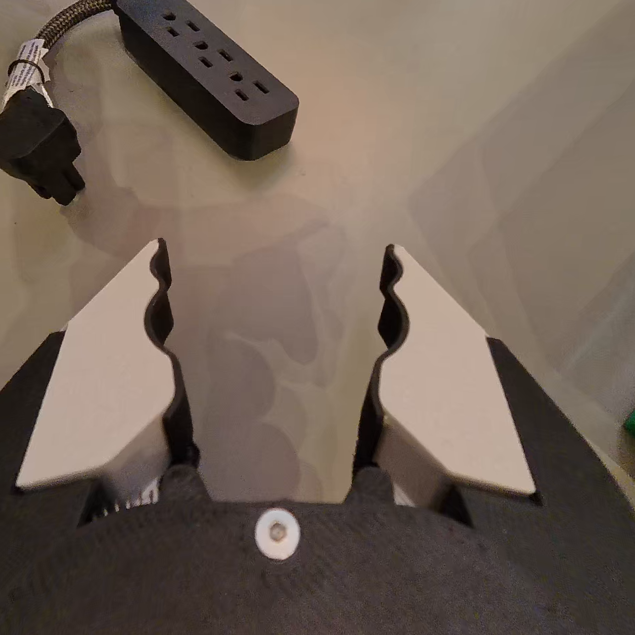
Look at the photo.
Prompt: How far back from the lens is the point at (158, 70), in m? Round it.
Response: 0.18m

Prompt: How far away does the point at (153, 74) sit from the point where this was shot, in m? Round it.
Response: 0.19m

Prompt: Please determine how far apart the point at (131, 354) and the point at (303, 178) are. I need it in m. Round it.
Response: 0.15m

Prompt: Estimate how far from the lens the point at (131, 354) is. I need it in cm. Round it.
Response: 8cm

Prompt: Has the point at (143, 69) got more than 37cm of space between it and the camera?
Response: Nope

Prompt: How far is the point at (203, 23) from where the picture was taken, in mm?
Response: 179mm

